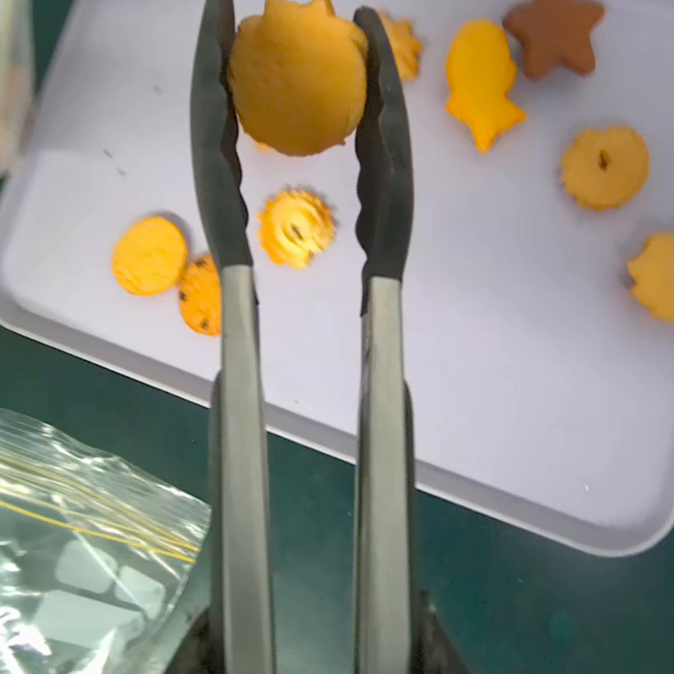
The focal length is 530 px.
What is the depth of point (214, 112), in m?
0.104
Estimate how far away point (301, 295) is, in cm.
28.3
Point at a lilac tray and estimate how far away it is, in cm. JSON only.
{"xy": [554, 376], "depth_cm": 26.1}
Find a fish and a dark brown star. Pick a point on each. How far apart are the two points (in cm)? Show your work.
Fish: at (481, 80), depth ≈ 27.1 cm
Dark brown star: at (554, 23), depth ≈ 27.0 cm
Difference in the image plane ≈ 4.6 cm
Depth difference = 27.1 - 27.0 = 0.1 cm
Distance = √(difference in the image plane² + depth difference²) = √(4.6² + 0.1²) = 4.6 cm
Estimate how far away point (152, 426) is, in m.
0.285
